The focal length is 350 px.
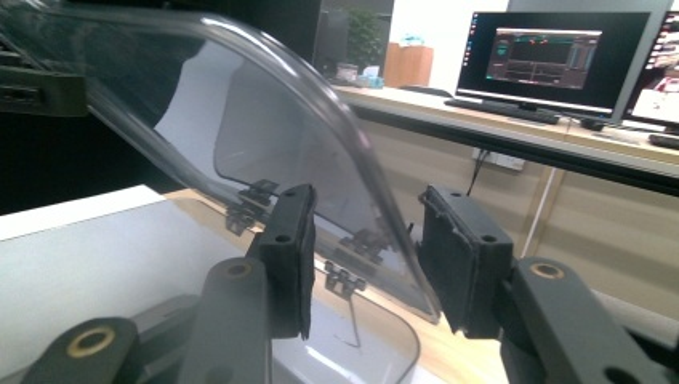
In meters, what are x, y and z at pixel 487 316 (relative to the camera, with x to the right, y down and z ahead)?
(0.032, 0.027, 0.074)

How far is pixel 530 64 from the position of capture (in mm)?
1402

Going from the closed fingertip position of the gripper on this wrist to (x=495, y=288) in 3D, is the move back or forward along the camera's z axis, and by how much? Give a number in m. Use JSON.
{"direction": "back", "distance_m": 0.040}

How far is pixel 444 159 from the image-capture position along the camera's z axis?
1346mm

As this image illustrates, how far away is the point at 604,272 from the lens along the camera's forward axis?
1.148 meters

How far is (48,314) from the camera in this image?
0.798 feet

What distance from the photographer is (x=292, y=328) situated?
7.7 cm

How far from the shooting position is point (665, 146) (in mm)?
1099

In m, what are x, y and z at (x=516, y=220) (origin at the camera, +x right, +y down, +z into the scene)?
(0.643, 0.104, 1.256)

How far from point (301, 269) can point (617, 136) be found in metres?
1.435

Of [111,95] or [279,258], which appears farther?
[111,95]

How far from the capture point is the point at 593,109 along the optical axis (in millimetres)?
1306

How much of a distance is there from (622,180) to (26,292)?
99.2cm

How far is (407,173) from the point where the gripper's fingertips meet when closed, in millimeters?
1375

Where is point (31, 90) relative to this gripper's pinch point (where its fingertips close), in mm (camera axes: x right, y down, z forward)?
(-175, -61, 75)

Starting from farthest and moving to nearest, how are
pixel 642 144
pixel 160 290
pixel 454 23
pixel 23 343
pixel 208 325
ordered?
1. pixel 454 23
2. pixel 642 144
3. pixel 160 290
4. pixel 23 343
5. pixel 208 325

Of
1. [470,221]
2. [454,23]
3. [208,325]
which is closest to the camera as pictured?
[208,325]

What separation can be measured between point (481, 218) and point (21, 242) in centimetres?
27.5

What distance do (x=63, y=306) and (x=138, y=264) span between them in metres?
0.054

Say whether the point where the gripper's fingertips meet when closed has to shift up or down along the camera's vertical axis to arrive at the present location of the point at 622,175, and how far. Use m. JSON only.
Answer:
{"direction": "up", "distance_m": 0.042}

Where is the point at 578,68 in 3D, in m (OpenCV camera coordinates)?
(0.907, -0.466, 1.304)

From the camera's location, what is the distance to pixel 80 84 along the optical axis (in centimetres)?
19.7

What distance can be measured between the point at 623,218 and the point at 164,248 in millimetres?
1304

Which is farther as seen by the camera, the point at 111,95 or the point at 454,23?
the point at 454,23

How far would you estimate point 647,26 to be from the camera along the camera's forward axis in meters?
1.162

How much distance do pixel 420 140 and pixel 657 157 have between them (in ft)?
2.341
